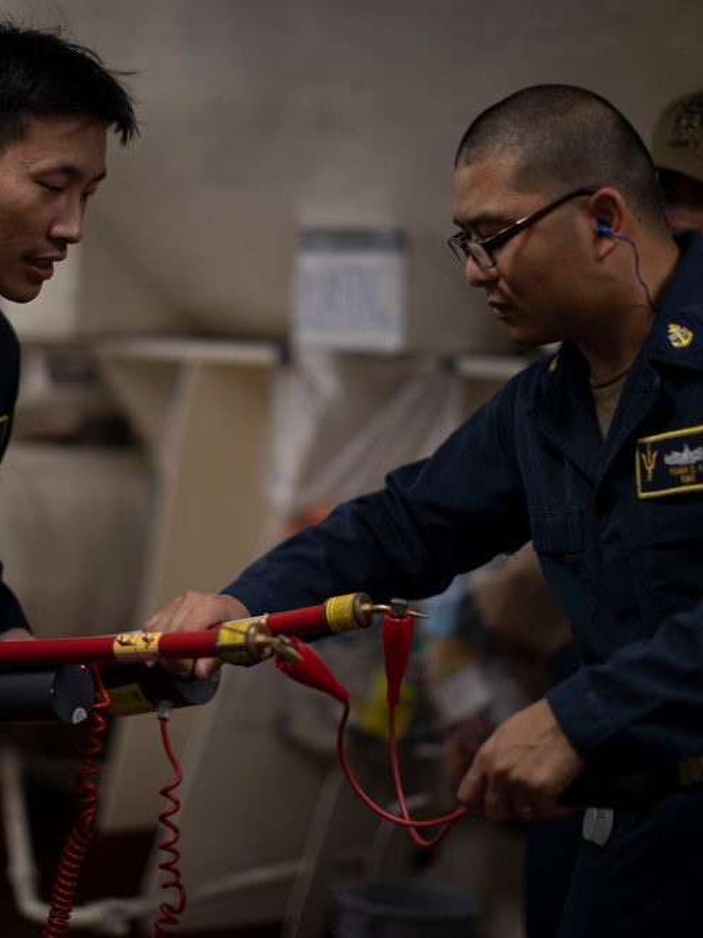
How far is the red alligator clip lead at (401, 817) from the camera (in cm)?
159.4
